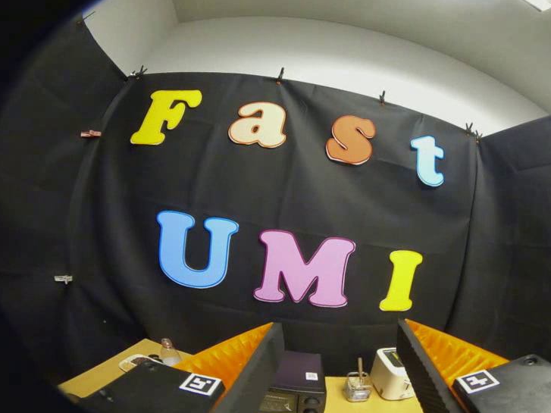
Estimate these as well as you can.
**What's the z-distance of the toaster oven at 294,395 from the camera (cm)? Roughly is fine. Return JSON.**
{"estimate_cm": 42}

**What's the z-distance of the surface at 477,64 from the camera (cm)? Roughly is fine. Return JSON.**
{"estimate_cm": 146}

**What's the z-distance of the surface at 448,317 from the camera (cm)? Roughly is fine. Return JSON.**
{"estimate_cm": 82}

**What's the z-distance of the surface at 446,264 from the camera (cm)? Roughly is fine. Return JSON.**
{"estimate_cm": 87}

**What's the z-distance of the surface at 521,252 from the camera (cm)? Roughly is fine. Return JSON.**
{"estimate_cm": 64}

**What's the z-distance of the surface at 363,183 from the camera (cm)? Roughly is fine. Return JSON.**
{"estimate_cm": 95}

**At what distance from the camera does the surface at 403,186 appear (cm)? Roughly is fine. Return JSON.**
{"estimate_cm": 95}

